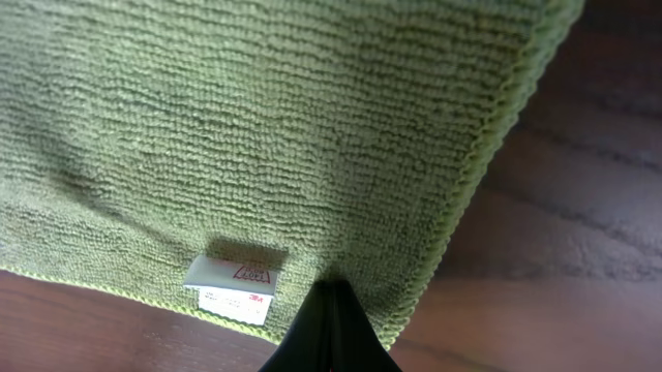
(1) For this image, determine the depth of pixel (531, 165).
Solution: I'd estimate 6.3 cm.
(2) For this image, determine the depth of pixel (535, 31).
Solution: I'd estimate 5.1 cm.
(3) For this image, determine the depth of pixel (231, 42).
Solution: I'd estimate 5.8 cm.
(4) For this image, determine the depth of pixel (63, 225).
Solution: I'd estimate 8.8 cm.
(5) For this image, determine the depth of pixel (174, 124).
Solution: I'd estimate 6.8 cm.
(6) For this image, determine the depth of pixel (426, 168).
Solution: I'd estimate 6.6 cm.
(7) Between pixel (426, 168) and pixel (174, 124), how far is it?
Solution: Approximately 5.2 cm.
